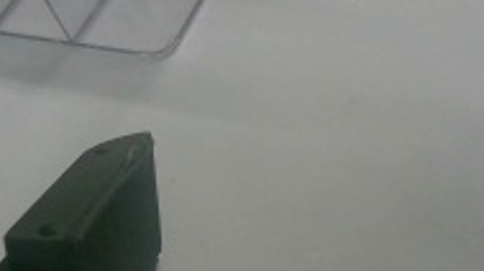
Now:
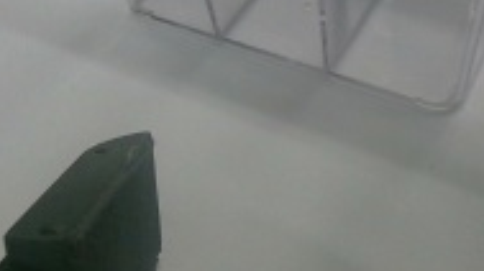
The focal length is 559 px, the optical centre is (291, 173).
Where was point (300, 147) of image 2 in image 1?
[50, 101]
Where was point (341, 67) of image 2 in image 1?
[84, 38]
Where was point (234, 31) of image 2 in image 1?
[2, 24]
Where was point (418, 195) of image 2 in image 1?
[135, 119]
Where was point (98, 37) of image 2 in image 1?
out of view
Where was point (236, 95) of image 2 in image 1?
[3, 72]
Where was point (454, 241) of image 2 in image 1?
[158, 146]
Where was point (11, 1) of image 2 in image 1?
out of view
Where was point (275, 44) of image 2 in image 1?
[33, 29]
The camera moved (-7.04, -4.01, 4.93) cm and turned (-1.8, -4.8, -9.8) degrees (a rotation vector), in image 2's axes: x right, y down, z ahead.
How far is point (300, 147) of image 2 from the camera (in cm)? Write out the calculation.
In image 1: (50, 101)
Lens distortion: small
Corrected for the turn = (50, 101) rotated by (1.8, 4.8, 9.8) degrees = (119, 51)
Parallax in x = 119 - 300 = -181 px
Pixels from centre = 119 - 291 = -172 px
Depth = (focal length · move right - pixels from centre · move ahead) / parallax = (559 · (-7.04) - (-172) · 4.93) / (-181) = (-3935.36 - (-847.96)) / (-181) = -3087.4 / (-181) = 17.1 cm
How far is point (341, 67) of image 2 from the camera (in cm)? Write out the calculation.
In image 1: (84, 38)
Lens distortion: small
Corrected for the turn = (84, 38) rotated by (1.8, 4.8, 9.8) degrees = (161, -6)
Parallax in x = 161 - 341 = -180 px
Pixels from centre = 161 - 291 = -130 px
Depth = (focal length · move right - pixels from centre · move ahead) / parallax = (559 · (-7.04) - (-130) · 4.93) / (-180) = (-3935.36 - (-640.9)) / (-180) = -3294.46 / (-180) = 18.3 cm
